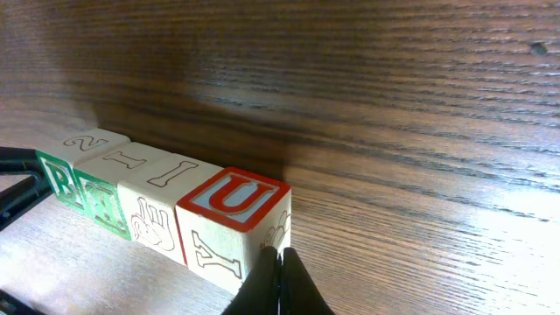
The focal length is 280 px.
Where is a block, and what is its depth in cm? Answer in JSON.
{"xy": [234, 213], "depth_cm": 9.3}
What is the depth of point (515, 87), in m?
0.072
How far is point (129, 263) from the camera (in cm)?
21.2
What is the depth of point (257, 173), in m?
0.121
